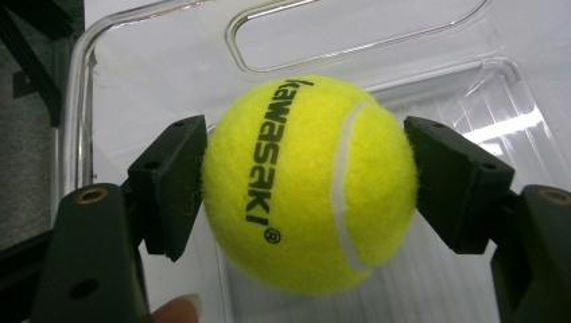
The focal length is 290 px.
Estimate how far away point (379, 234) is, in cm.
8.2
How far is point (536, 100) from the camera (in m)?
0.128
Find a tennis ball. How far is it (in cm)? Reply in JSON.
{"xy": [310, 171], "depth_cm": 7.5}
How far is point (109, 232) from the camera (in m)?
0.062
